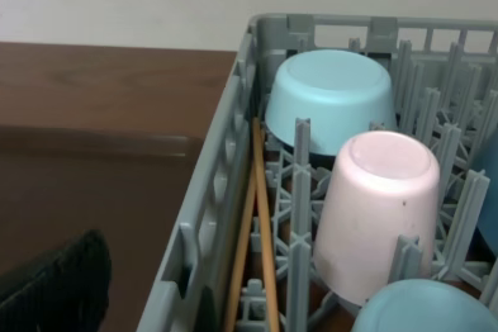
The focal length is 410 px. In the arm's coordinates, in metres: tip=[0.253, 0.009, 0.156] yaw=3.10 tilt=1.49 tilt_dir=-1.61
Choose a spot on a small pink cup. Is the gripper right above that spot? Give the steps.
Small pink cup: at (384, 184)
Going straight down, the gripper lands: below the image
Gap right in the image ≈ 0.042 m
Gap up in the image ≈ 0.099 m
Image right, in the arm's axes = (cos(yaw), sin(yaw)) = (cos(3.10), sin(3.10)) = (-0.999, 0.042)
Image up, in the arm's axes = (-sin(yaw), cos(yaw)) = (-0.042, -0.999)
Move = gap right · image right + gap up · image up = 0.042 · (-0.999, 0.042) + 0.099 · (-0.042, -0.999) = (-0.046, -0.097) m
Target = tip + move = (0.253, 0.009) + (-0.046, -0.097) = (0.207, -0.088) m
Distance to move = √((-0.046)² + (-0.097)²) = 0.107 m
Lined up (within 0.02 m)? 0.107 ≥ 0.02, so no
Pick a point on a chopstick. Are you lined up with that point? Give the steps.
Chopstick: at (269, 259)
Going straight down, the gripper lands: below the image
Gap right in the image ≈ -0.021 m
Gap up in the image ≈ 0.121 m
Image right, in the arm's axes = (cos(yaw), sin(yaw)) = (cos(3.10), sin(3.10)) = (-0.999, 0.042)
Image up, in the arm's axes = (-sin(yaw), cos(yaw)) = (-0.042, -0.999)
Move = gap right · image right + gap up · image up = -0.021 · (-0.999, 0.042) + 0.121 · (-0.042, -0.999) = (0.016, -0.122) m
Target = tip + move = (0.253, 0.009) + (0.016, -0.122) = (0.269, -0.113) m
Distance to move = √(0.016² + (-0.122)²) = 0.123 m
Lined up (within 0.02 m)? 0.123 ≥ 0.02, so no
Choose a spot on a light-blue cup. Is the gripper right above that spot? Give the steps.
Light-blue cup: at (330, 91)
Going straight down, the gripper lands: below the image
Gap right in the image ≈ 0.020 m
Gap up in the image ≈ 0.220 m
Image right, in the arm's axes = (cos(yaw), sin(yaw)) = (cos(3.10), sin(3.10)) = (-0.999, 0.042)
Image up, in the arm's axes = (-sin(yaw), cos(yaw)) = (-0.042, -0.999)
Move = gap right · image right + gap up · image up = 0.020 · (-0.999, 0.042) + 0.220 · (-0.042, -0.999) = (-0.029, -0.219) m
Target = tip + move = (0.253, 0.009) + (-0.029, -0.219) = (0.224, -0.210) m
Distance to move = √((-0.029)² + (-0.219)²) = 0.221 m
Lined up (within 0.02 m)? 0.221 ≥ 0.02, so no
